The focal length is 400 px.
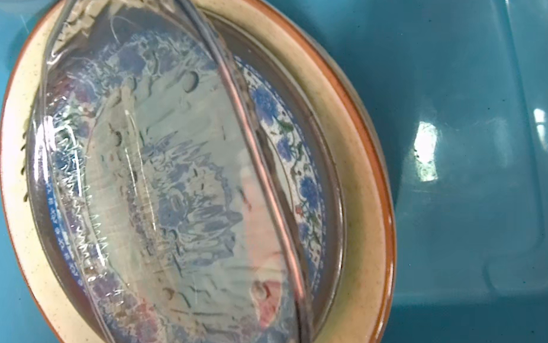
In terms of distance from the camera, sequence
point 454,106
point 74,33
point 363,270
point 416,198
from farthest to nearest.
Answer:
point 416,198 → point 454,106 → point 74,33 → point 363,270

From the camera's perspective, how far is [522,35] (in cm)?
15.9

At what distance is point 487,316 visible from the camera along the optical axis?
0.672 ft

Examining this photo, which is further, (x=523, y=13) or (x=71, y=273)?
(x=71, y=273)

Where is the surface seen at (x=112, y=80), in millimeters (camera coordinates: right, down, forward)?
(-68, -36, 164)

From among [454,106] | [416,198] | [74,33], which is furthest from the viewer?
[416,198]

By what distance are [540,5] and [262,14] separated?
0.112 meters

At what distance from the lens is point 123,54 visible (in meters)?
0.156

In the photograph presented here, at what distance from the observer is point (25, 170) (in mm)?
186

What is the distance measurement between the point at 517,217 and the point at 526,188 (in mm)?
14

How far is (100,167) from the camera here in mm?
184

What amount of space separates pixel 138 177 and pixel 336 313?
0.101m

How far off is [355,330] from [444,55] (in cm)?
11.3

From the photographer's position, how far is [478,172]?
0.608 ft

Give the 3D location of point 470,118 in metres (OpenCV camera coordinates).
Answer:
(0.087, -0.022, 0.178)

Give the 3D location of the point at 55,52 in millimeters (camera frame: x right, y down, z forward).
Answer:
(-91, -46, 161)

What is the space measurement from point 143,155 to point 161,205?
0.023m

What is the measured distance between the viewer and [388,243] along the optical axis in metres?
0.127

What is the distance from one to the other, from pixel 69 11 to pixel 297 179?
0.106m

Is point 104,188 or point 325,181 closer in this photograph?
point 325,181

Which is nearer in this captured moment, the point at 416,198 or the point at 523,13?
the point at 523,13

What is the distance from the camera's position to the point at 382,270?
129 mm

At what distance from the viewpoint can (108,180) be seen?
0.607 feet
